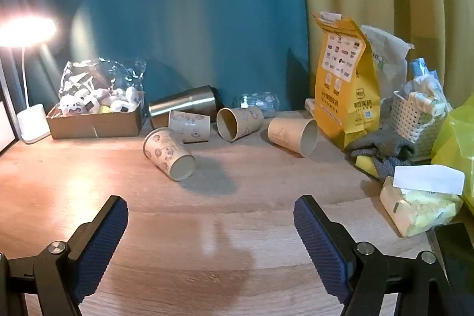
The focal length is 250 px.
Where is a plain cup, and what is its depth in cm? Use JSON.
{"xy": [164, 149], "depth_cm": 39.6}
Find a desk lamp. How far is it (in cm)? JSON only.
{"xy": [22, 32], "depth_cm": 41.7}
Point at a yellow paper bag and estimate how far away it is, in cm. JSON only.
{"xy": [348, 93], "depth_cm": 39.6}
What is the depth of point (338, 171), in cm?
38.6
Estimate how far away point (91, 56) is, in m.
0.566
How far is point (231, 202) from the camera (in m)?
0.350
